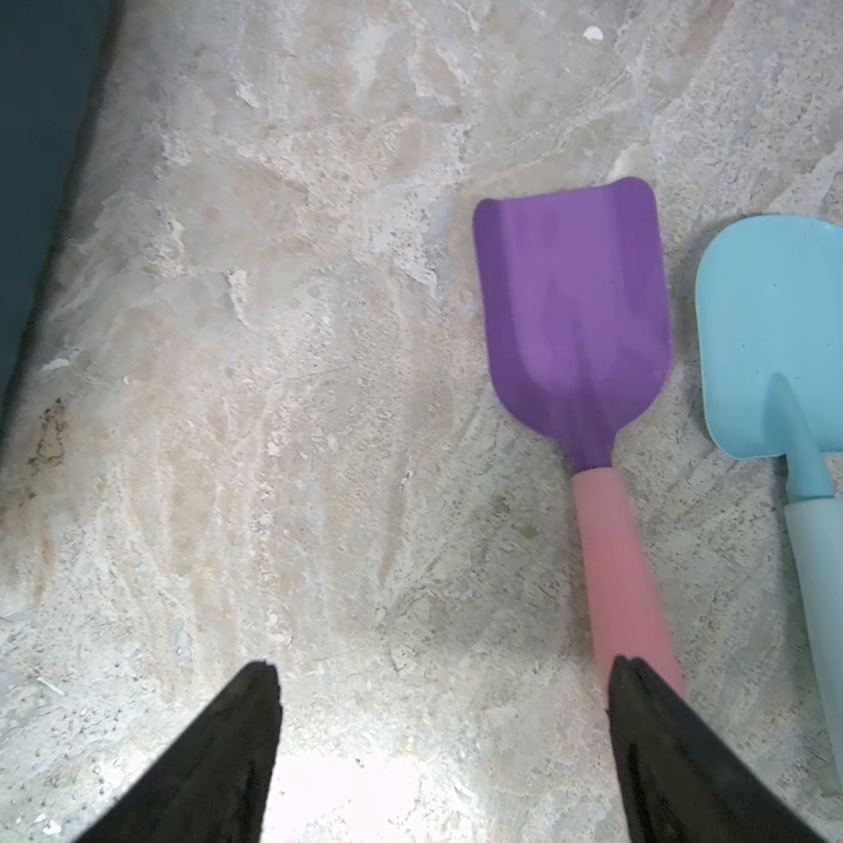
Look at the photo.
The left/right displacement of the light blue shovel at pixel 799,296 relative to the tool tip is 5 inches to the right.
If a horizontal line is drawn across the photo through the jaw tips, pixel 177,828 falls below it.
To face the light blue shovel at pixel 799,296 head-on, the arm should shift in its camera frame up.
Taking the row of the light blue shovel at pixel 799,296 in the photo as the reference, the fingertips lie below it.
